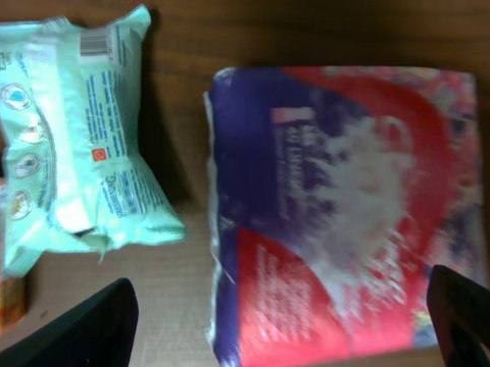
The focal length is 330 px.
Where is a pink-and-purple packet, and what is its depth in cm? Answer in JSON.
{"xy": [345, 162], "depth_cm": 13.9}
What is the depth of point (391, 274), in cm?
13.9
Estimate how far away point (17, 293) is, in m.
0.162
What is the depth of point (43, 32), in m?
0.149
